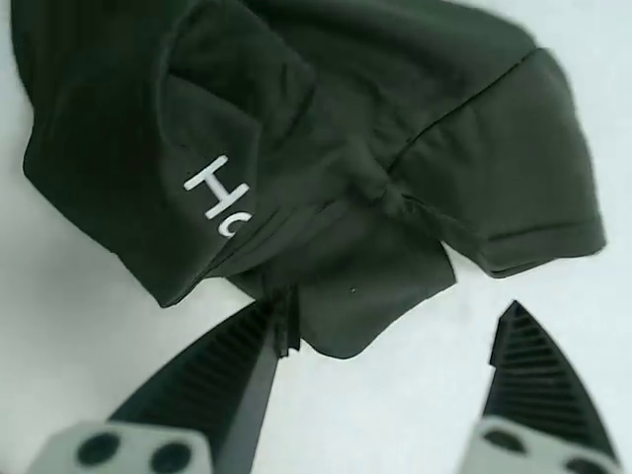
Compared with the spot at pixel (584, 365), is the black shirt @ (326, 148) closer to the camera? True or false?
True.
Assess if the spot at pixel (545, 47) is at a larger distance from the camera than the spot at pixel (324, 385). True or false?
False.
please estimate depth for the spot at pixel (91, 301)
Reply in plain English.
In camera coordinates, the spot at pixel (91, 301) has a depth of 9.0 inches.
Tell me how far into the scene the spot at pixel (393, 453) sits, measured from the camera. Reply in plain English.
Along the camera's viewing axis, the spot at pixel (393, 453) is 10.1 inches out.
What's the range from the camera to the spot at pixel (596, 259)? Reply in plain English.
From where the picture was taken, the spot at pixel (596, 259) is about 9.2 inches away.
